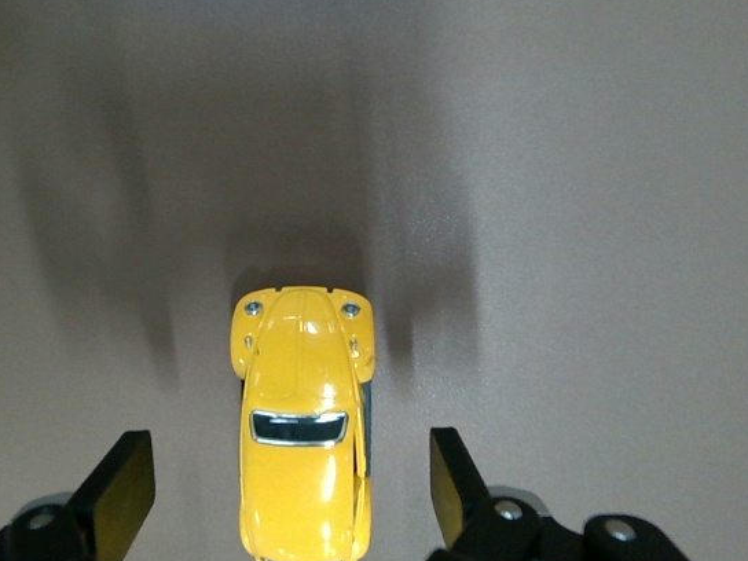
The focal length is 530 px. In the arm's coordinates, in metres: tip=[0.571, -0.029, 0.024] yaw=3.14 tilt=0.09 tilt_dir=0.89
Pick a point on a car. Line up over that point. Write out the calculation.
Car: at (300, 437)
Where the gripper would land: (292, 440)
Error right in the picture: about 0.004 m
Error up in the picture: about 0.011 m
Picture right, in the arm's axes = (cos(yaw), sin(yaw)) = (cos(3.14), sin(3.14)) = (-1.000, 0.002)
Picture up, in the arm's axes = (-sin(yaw), cos(yaw)) = (-0.002, -1.000)
Move = error right * picture right + error up * picture up = 0.004 * (-1.000, 0.002) + 0.011 * (-0.002, -1.000) = (-0.004, -0.011) m
Target = tip + move = (0.571, -0.029) + (-0.004, -0.011) = (0.567, -0.040) m
Distance to move = sqrt((-0.004)^2 + (-0.011)^2) = 0.012 m
Lined up before the move (within 0.02 m)? 0.012 < 0.02, so yes
